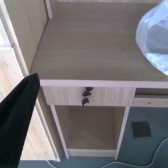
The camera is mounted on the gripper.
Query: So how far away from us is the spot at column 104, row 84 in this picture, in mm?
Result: It's 550 mm away.
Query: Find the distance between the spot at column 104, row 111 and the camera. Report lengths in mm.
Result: Roughly 1108 mm.
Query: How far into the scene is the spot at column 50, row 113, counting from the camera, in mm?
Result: That's 769 mm.
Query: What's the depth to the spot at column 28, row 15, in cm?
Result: It's 55.4 cm away.
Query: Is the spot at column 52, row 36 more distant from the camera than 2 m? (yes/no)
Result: no
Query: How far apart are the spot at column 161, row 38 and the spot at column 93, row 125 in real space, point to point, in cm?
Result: The distance is about 59.9 cm.
